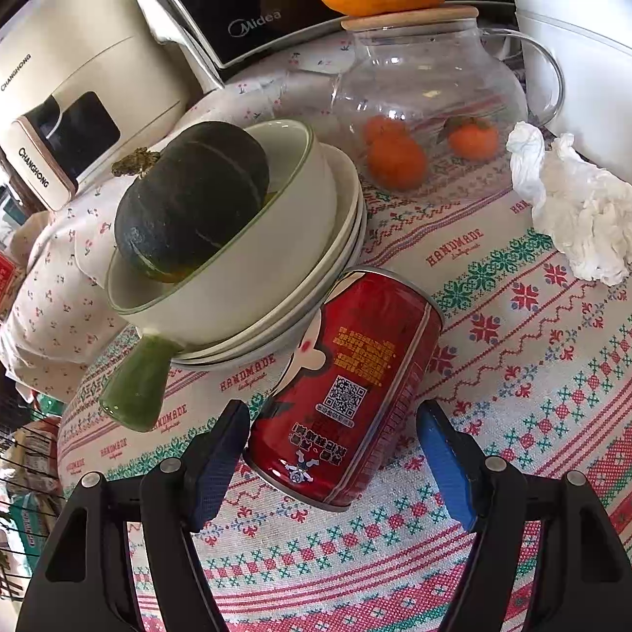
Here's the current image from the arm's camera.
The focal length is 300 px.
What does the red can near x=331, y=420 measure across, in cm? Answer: Approximately 4.3 cm.
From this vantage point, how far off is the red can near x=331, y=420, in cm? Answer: 8.5 cm.
